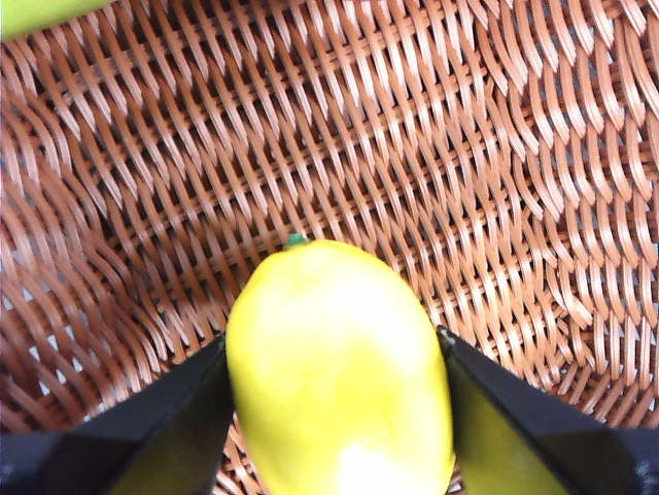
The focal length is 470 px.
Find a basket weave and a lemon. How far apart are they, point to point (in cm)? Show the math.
Basket weave: pixel (470, 139), depth ~ 15.6 cm
Lemon: pixel (337, 371), depth ~ 9.9 cm
Gap across the image ~ 7.6 cm
Depth gap = 15.6 - 9.9 = 5.7 cm
Straight-line distance = sqrt(gap across the image**2 + depth gap**2) = sqrt(7.6**2 + 5.7**2) = 9.5 cm
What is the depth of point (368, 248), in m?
0.159
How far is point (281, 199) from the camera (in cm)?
15.1
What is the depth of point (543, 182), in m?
0.155
